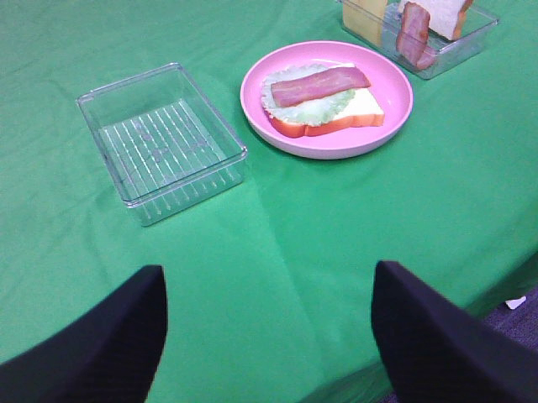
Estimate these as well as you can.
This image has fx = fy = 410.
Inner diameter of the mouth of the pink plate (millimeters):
193 mm
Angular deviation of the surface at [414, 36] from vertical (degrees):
5 degrees
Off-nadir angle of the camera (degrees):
37 degrees
